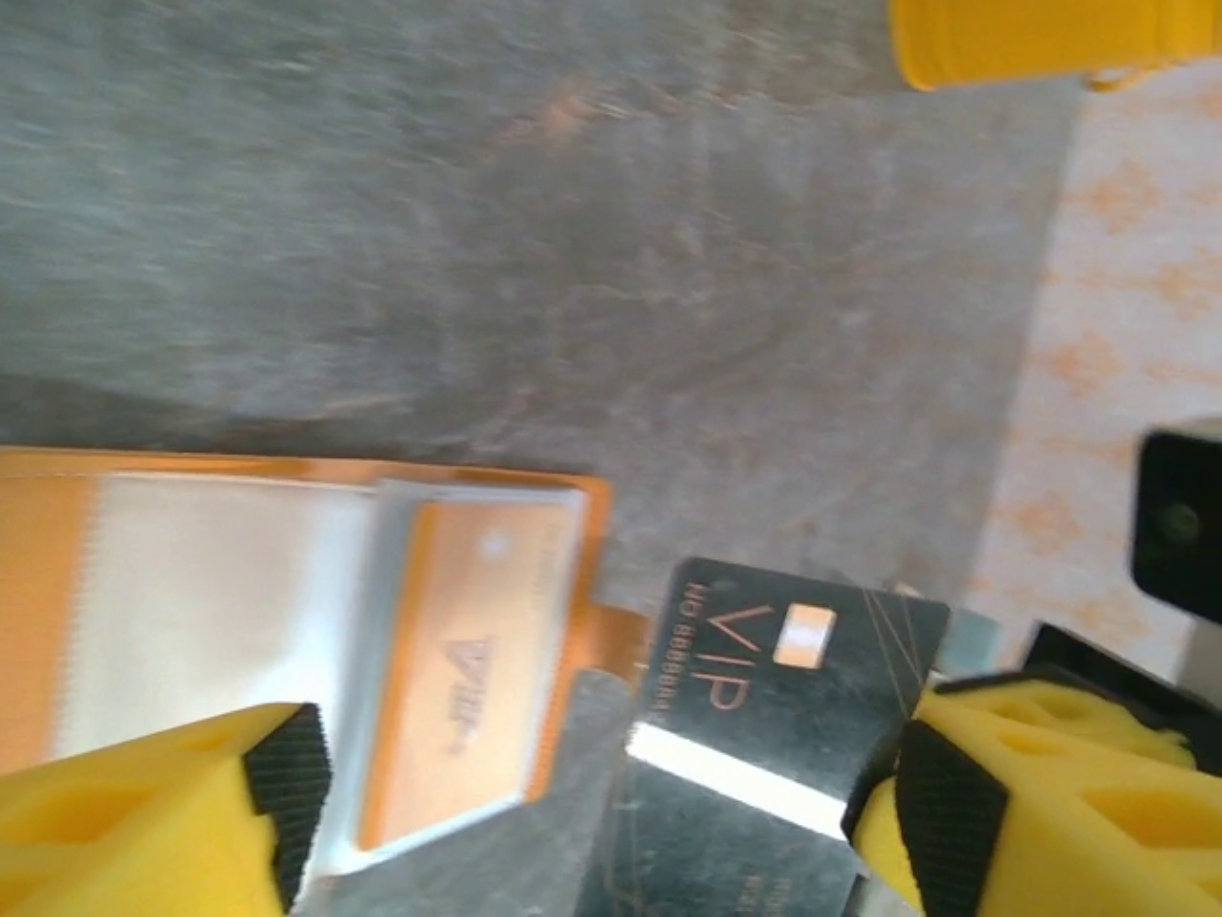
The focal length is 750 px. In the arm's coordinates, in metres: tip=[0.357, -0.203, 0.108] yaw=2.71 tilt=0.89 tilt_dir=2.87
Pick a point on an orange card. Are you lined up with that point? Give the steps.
Orange card: pixel (459, 688)
Where the gripper would land if lowered straight down: (279, 553)
Gap right in the image ≈ 0.039 m
Gap up in the image ≈ -0.052 m
Image right, in the arm's axes = (cos(yaw), sin(yaw)) = (cos(2.71), sin(2.71)) = (-0.908, 0.418)
Image up, in the arm's axes = (-sin(yaw), cos(yaw)) = (-0.418, -0.908)
Move = gap right * image right + gap up * image up = 0.039 * (-0.908, 0.418) + (-0.052) * (-0.418, -0.908) = (-0.014, 0.064) m
Target = tip + move = (0.357, -0.203) + (-0.014, 0.064) = (0.343, -0.139) m
Length of the move = sqrt((-0.014)^2 + 0.064^2) = 0.066 m
Lined up (within 0.02 m)? 0.066 >= 0.02, so no
